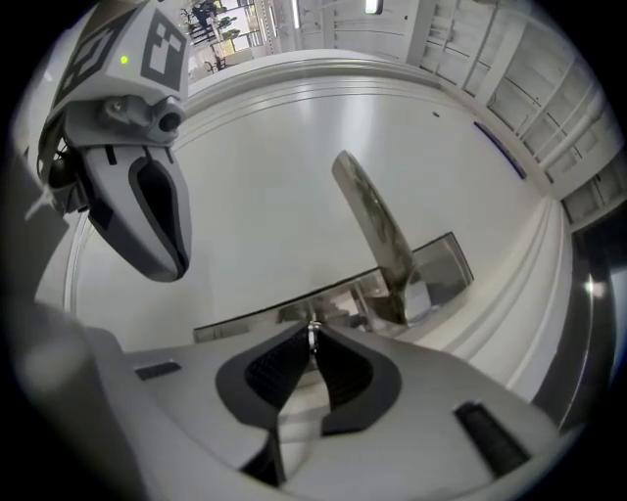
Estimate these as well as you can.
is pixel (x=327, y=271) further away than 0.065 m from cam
yes
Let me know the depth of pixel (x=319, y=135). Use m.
0.218 m
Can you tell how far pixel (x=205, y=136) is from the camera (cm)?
25.8 cm
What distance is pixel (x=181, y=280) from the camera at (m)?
0.151 m
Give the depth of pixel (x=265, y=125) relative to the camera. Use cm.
24.2 cm
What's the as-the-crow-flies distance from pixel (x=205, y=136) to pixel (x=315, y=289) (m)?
0.423 m
